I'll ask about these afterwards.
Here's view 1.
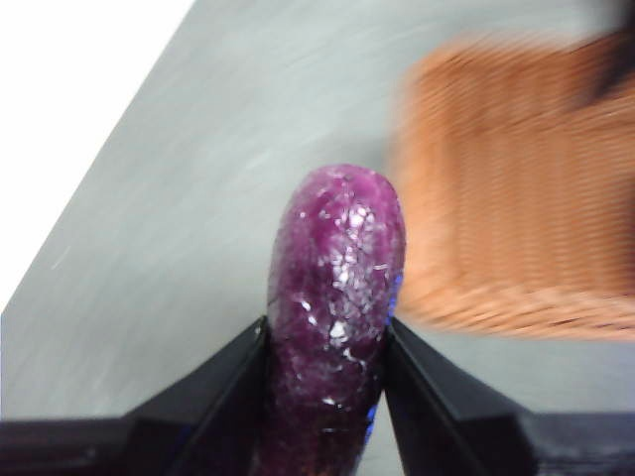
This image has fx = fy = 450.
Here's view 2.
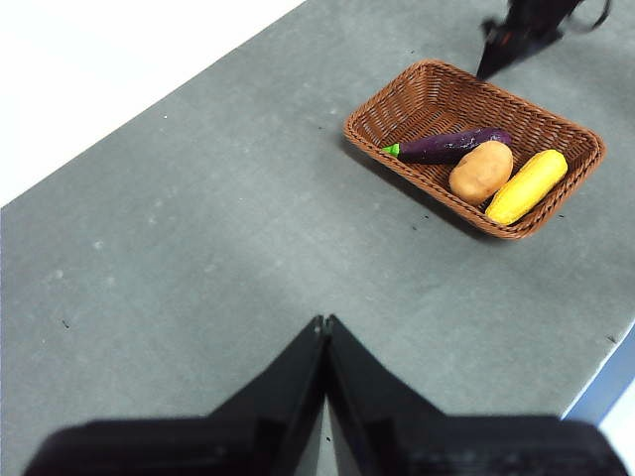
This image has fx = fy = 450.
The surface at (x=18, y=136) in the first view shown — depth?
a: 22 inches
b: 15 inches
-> a: 22 inches
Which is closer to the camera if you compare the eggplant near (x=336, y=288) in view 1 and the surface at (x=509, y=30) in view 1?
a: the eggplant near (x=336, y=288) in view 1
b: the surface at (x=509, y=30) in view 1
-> a: the eggplant near (x=336, y=288) in view 1
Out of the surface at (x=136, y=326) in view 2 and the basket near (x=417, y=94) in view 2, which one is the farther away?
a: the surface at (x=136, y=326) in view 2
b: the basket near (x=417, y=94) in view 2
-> b: the basket near (x=417, y=94) in view 2
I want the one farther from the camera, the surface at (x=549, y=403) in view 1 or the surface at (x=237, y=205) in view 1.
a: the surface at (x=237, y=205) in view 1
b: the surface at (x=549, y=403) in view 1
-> a: the surface at (x=237, y=205) in view 1
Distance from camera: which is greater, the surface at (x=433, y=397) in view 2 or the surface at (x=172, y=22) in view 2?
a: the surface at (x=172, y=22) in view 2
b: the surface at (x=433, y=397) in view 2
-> a: the surface at (x=172, y=22) in view 2
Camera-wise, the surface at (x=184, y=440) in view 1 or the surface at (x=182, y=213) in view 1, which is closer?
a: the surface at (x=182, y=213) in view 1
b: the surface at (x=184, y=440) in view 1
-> b: the surface at (x=184, y=440) in view 1
